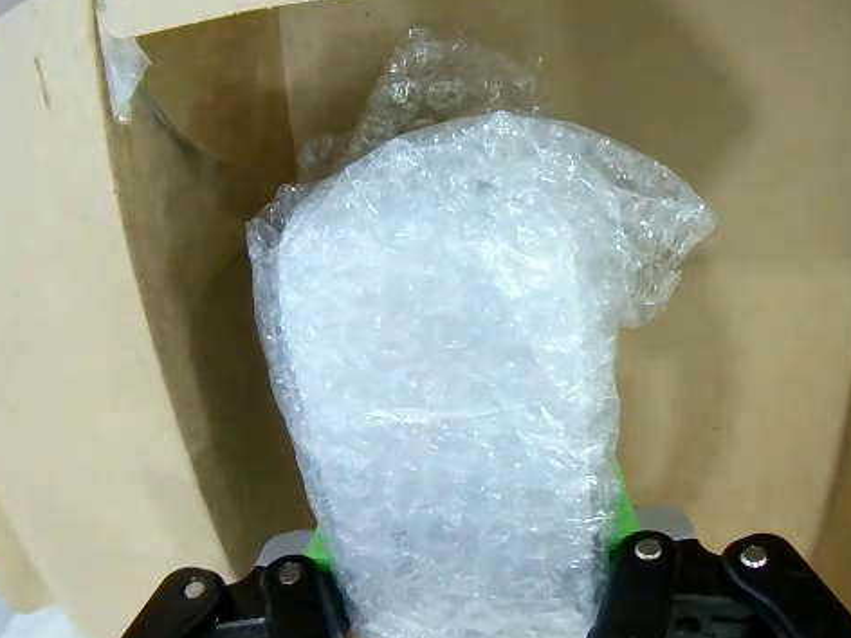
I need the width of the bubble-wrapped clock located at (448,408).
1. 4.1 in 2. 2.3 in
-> 2
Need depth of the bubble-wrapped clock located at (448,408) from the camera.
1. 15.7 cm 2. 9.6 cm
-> 2
